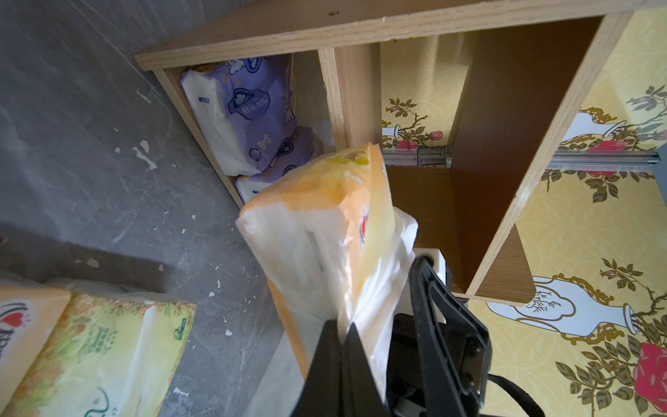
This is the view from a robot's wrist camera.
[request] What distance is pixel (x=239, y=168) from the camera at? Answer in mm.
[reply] 252
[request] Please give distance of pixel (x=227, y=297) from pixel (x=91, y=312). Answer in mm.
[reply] 190
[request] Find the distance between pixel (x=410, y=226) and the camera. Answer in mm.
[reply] 140
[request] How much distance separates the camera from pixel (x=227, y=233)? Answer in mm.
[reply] 309
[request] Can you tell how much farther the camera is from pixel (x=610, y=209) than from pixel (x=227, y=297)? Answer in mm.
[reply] 375
